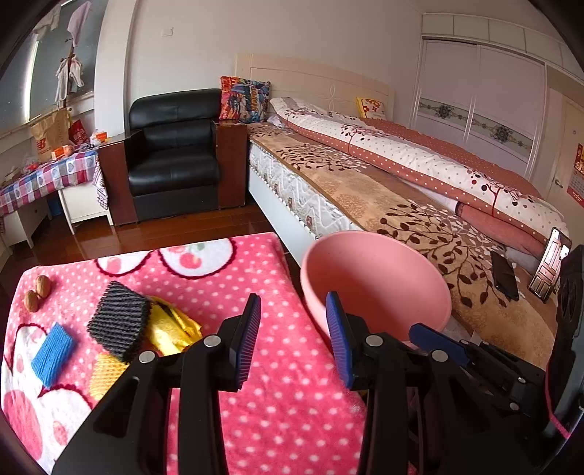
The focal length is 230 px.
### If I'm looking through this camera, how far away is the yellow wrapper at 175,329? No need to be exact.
20 centimetres

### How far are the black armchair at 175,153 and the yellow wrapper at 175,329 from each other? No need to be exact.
136 centimetres

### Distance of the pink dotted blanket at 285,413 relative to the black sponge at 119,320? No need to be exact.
20 centimetres

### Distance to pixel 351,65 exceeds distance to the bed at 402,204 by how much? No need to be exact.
115 centimetres

